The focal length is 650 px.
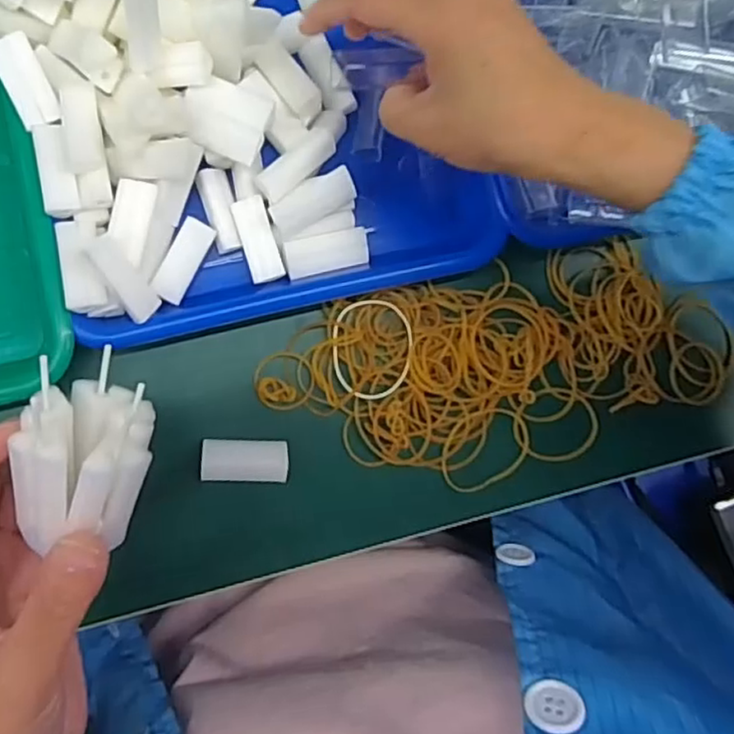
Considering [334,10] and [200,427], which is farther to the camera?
[200,427]

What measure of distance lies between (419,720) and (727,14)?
363mm

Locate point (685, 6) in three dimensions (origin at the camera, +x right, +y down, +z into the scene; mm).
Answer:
(149, -173, 315)

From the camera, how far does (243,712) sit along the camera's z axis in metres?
0.302

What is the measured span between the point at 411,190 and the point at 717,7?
177 mm

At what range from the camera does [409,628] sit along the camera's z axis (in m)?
0.364

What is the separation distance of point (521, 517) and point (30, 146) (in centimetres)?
35.5

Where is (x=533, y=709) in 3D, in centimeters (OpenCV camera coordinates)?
(5.6, 12.0, 26.5)

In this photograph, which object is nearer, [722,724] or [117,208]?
[722,724]

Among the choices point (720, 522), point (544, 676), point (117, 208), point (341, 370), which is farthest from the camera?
point (720, 522)

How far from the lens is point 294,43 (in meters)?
0.349

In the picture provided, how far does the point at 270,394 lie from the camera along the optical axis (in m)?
0.354

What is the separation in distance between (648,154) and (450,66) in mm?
84

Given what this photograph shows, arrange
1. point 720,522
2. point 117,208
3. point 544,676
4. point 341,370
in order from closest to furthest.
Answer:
point 544,676, point 117,208, point 341,370, point 720,522

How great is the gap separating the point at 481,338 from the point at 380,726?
0.195 meters

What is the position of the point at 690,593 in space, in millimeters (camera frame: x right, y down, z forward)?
(152, 106, 361)

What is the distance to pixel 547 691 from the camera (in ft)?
0.884

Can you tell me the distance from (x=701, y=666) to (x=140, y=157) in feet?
1.124

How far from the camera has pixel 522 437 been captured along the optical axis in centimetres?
38.6

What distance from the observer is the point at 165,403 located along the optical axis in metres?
0.359

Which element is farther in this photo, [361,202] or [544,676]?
[361,202]

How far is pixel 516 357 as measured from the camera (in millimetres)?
383

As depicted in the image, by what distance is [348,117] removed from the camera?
0.353 metres
